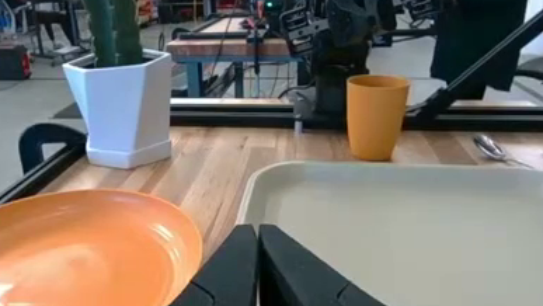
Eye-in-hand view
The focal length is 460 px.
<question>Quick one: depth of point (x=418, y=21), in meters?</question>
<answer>About 0.568 m.</answer>
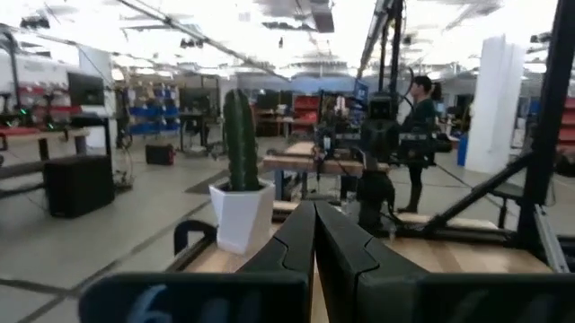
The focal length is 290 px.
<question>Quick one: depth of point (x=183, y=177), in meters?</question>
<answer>About 4.745 m.</answer>
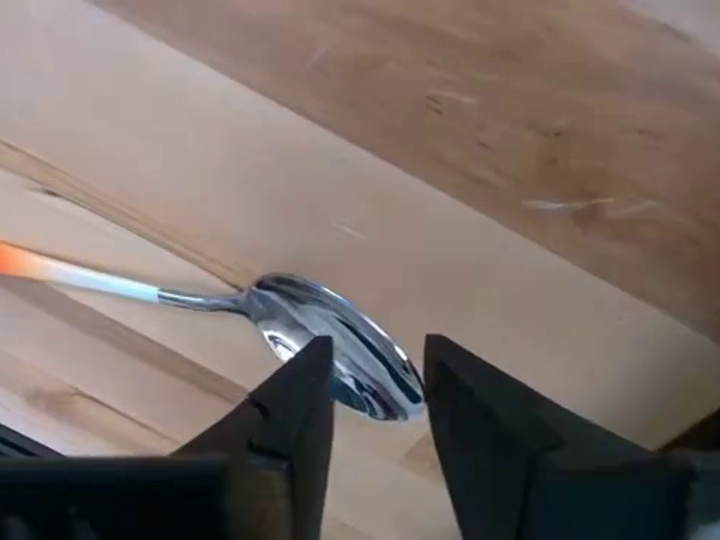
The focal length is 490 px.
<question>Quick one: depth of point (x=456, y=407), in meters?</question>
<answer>About 0.085 m.</answer>
